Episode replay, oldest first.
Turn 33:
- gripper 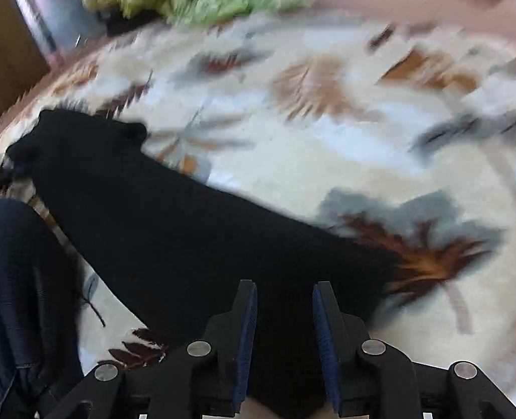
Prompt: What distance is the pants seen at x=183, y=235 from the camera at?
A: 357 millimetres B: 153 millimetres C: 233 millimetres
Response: C

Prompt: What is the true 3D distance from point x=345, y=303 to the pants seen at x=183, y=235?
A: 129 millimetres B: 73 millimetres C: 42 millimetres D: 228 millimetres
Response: A

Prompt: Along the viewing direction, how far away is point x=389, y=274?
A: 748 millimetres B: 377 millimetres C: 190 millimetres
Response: C

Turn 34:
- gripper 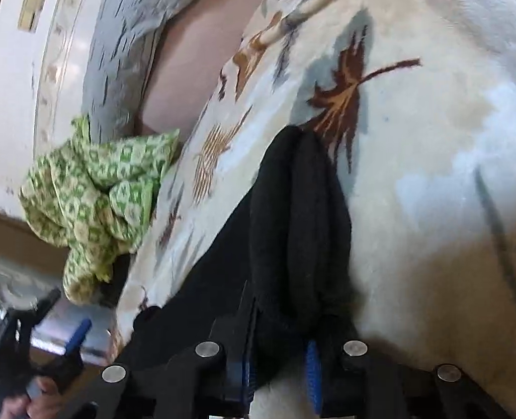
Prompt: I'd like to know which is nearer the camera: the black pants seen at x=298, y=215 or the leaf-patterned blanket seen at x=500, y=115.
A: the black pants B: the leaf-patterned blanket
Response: B

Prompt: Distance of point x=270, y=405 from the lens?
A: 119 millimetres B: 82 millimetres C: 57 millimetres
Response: A

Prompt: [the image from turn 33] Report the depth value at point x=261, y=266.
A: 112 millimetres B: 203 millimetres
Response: B

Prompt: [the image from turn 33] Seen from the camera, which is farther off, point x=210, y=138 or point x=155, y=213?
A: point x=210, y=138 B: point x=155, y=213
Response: A

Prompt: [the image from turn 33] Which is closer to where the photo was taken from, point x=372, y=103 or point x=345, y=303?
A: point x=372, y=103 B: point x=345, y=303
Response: B

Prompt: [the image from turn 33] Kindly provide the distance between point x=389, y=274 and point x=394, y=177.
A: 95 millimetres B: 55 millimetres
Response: A

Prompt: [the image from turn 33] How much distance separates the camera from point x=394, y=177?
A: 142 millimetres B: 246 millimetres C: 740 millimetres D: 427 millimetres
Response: B

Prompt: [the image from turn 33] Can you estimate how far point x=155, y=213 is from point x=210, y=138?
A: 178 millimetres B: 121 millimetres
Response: B

